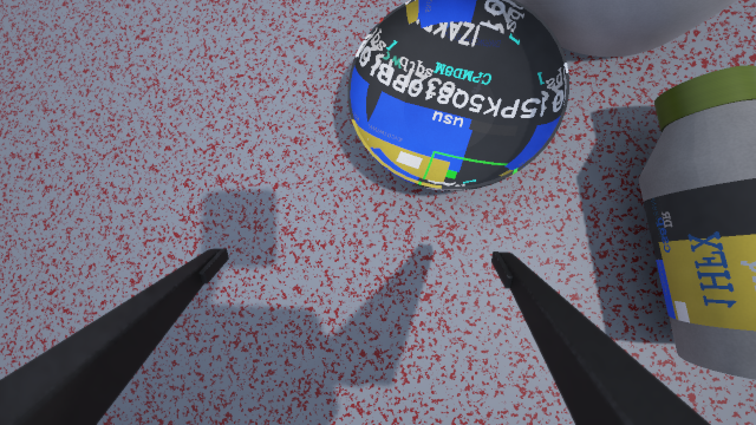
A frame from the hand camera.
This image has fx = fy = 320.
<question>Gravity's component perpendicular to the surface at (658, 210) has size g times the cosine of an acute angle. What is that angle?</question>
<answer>about 88°</answer>
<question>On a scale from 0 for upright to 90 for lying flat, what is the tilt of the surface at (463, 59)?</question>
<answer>about 68°</answer>
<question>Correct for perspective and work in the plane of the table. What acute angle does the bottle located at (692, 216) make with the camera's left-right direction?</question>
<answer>about 85°</answer>
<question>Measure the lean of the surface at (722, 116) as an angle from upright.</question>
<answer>about 47°</answer>
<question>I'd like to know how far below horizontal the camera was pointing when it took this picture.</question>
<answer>about 78°</answer>
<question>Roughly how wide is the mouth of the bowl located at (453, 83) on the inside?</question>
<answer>about 9.5 cm</answer>
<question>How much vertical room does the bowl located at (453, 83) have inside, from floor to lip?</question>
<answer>about 2.4 cm</answer>
